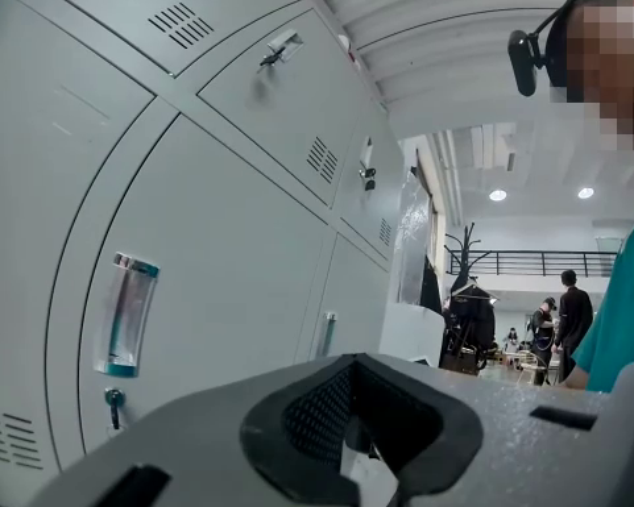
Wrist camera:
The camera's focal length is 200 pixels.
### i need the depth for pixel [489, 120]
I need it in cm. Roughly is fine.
92

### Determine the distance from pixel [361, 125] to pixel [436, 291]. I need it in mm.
1250

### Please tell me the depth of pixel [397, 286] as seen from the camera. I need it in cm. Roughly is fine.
69

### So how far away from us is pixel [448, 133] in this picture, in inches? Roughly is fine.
128

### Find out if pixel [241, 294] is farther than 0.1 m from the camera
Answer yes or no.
yes

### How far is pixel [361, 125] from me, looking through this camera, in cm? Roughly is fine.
44

